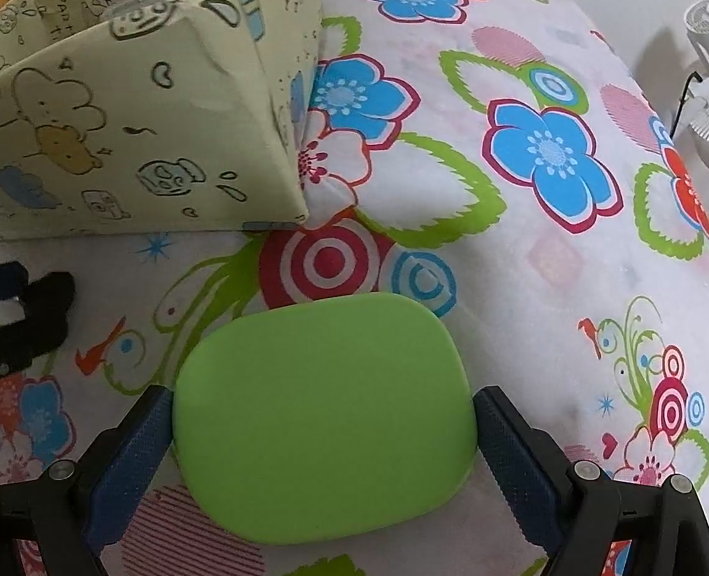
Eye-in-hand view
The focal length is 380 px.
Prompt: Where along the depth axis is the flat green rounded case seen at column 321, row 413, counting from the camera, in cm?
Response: Approximately 10.3 cm.

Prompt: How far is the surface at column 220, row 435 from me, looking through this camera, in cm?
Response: Somewhere near 9.8 cm.

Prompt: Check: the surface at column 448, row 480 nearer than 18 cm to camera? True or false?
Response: True

